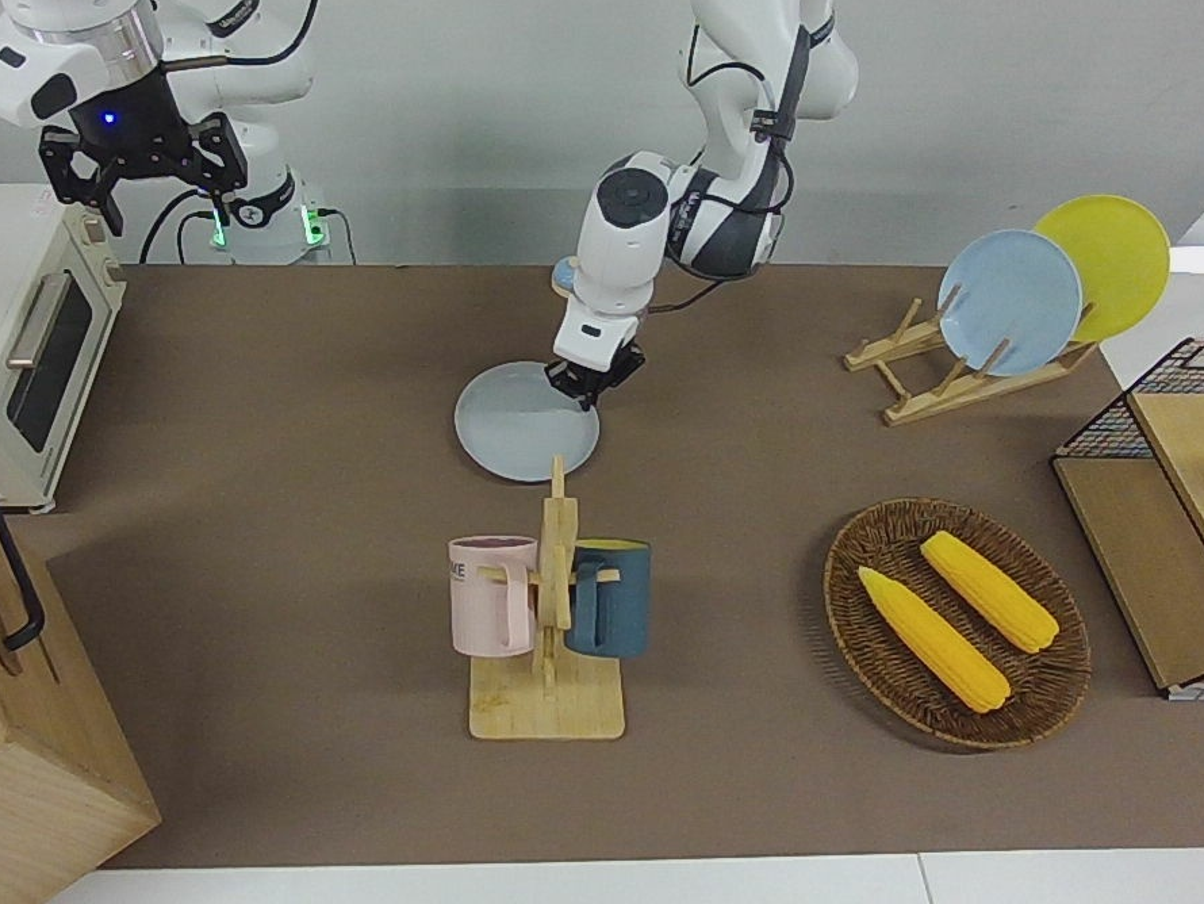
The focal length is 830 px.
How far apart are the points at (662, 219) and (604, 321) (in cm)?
13.5
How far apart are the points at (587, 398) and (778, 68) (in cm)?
43.9
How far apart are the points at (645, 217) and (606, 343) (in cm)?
14.9
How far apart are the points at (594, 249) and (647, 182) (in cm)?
8.2
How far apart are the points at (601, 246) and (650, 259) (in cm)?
5.1
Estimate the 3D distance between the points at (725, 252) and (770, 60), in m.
0.189
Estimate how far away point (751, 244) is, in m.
0.849
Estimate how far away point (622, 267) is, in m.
0.826
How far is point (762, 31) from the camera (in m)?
0.811
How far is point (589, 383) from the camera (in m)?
1.026
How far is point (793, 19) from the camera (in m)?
0.811
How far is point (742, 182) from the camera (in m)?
0.850
